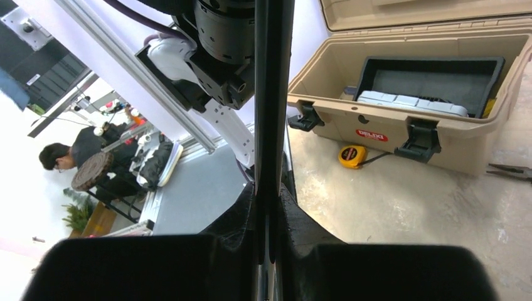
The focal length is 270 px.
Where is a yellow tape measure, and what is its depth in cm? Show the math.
Location: (353, 155)
Opposite edges: (338, 155), (365, 157)
Apparent span = sqrt((365 - 338)^2 + (157 - 155)^2) = 27 px
True span ≈ 6.6 cm
Distance from the camera = focal length * true span / apparent span = 270 * 6.6 / 27 = 66.0 cm
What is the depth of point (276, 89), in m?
0.083
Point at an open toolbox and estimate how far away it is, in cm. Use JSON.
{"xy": [389, 122], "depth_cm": 48.6}
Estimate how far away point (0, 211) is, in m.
2.122
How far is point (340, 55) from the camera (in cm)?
74.5
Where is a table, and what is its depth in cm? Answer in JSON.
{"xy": [408, 213], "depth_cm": 53.3}
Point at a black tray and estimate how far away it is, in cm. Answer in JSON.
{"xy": [433, 78], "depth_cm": 60.4}
